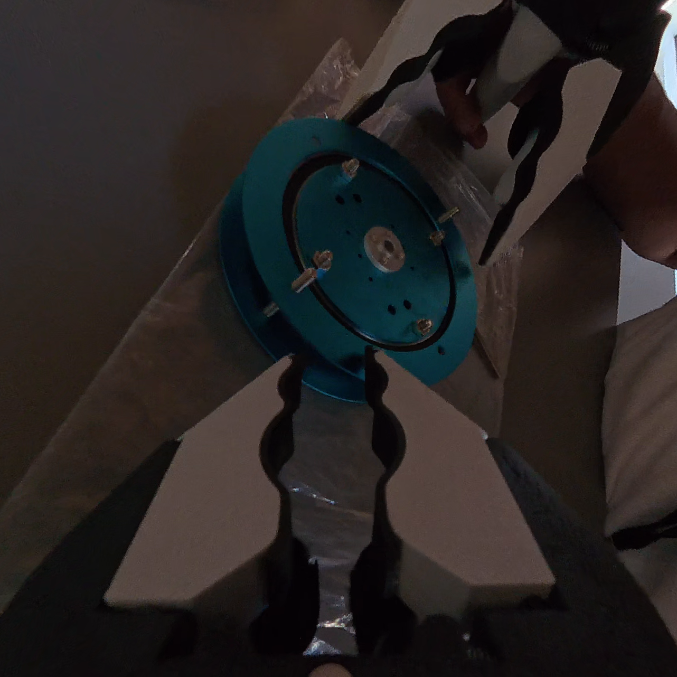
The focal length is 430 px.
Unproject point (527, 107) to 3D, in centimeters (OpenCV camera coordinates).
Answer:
(9.9, -11.5, 24.0)

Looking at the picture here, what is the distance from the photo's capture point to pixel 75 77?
163 millimetres

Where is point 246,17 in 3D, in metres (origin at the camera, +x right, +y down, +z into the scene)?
(-0.044, -0.148, 0.227)

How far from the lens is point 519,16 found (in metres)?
0.224

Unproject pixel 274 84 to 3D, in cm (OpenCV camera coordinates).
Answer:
(-3.0, -11.7, 22.2)

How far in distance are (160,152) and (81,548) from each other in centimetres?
14.9

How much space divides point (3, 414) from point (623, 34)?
0.284 metres

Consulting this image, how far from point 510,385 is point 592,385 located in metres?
0.101

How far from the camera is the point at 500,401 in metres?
0.237

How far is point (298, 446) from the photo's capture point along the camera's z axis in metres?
0.156

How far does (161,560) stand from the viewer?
6.4 cm

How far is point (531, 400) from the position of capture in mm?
255

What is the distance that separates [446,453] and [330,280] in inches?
3.51

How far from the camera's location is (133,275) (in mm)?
147

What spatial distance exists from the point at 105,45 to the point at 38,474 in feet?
0.515

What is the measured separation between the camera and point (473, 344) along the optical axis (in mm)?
241

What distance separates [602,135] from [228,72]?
17.2 centimetres

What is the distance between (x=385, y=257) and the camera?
179mm
